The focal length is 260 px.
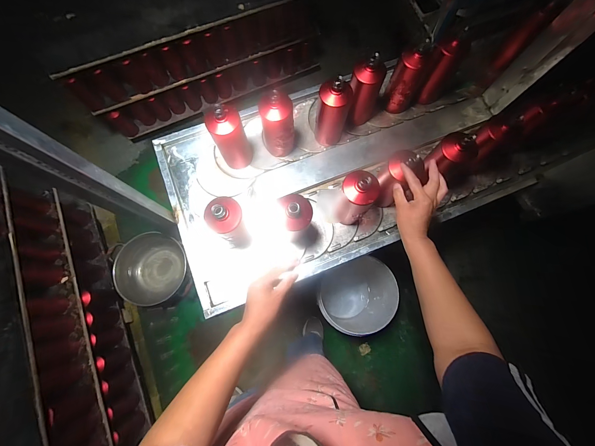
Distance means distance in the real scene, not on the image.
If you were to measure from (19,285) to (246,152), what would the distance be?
2.684 feet

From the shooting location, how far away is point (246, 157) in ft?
2.41

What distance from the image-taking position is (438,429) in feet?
0.84

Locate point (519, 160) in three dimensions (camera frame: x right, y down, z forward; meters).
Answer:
(0.649, -0.181, 0.767)

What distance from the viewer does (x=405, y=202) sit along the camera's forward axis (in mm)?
497

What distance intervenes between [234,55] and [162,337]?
145.2 centimetres

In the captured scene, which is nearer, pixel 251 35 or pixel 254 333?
pixel 254 333

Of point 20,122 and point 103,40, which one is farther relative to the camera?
point 103,40

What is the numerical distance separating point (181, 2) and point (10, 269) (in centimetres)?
122.1

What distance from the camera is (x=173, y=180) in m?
0.75

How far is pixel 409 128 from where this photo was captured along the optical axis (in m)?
0.79

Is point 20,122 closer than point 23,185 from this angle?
Yes

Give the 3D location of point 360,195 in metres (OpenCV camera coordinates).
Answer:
(0.136, -0.059, 0.562)

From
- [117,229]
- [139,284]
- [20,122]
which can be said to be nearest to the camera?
[20,122]

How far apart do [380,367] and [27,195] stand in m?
1.61

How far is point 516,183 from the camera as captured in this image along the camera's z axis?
0.76 m

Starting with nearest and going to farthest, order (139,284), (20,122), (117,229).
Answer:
1. (20,122)
2. (139,284)
3. (117,229)

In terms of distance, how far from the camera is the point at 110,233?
54.43 inches

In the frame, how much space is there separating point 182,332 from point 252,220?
96.4cm

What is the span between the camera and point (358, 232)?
2.339 feet

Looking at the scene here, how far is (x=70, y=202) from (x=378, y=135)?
1.39m

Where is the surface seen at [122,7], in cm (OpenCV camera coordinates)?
(-78.1, -96.1, 115.4)

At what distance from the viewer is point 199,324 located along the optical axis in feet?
4.58
